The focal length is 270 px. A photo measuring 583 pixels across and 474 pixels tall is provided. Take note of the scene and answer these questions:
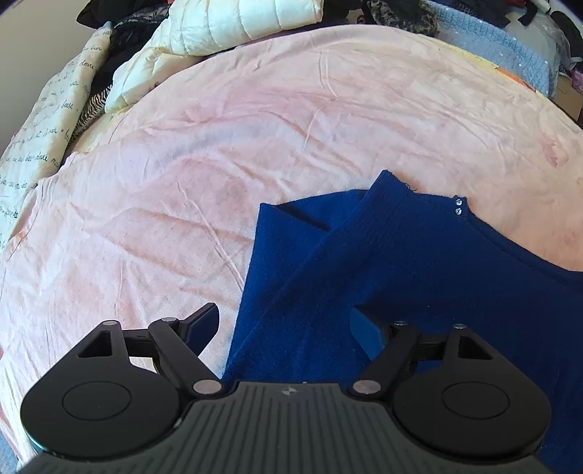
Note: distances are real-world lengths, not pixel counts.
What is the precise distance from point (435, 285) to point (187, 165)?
10.03 inches

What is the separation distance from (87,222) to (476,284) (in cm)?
39.8

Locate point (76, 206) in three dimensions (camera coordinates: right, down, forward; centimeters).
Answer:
(-29.3, -5.2, 28.9)

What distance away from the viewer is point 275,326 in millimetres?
169

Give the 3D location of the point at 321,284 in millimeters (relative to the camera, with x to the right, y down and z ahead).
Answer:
(22, 26, 177)

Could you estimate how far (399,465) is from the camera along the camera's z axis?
0.032m

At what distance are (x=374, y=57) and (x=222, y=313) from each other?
0.354 meters

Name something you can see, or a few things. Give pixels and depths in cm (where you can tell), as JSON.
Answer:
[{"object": "pink bedspread", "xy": [254, 127], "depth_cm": 26.7}, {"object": "light-blue knit", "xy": [502, 54]}, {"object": "blue garment", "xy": [328, 284], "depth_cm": 17.8}, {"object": "script-printed cloth", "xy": [47, 120]}]

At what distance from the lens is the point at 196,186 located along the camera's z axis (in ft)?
0.831

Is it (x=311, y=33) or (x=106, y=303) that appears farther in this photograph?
(x=311, y=33)

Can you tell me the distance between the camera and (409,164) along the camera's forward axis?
22.5cm

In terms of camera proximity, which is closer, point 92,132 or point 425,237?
point 425,237

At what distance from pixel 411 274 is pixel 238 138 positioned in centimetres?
21.2

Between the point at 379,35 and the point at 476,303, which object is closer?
the point at 476,303

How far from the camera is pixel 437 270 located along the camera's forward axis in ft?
0.523

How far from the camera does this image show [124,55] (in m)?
0.444

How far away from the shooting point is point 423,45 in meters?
0.296

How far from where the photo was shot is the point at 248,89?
0.296m
